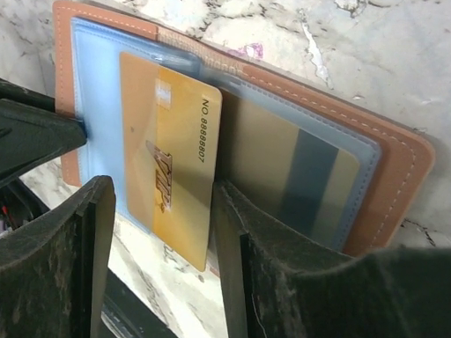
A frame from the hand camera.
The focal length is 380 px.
(1) Which way would a fan aimed from the wallet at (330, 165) at the gold credit card at (172, 104) push the air, left or right as seen by the camera?
Solution: Left
(2) If someone who confuses left with right were asked to point at the object on the right here, which would they point at, the gold credit card at (172, 104) or the wallet?
Solution: The gold credit card
(3) In top-left-origin pixel coordinates, is the y of the wallet minus the y of the gold credit card at (172, 104) positive or negative?
Solution: Positive
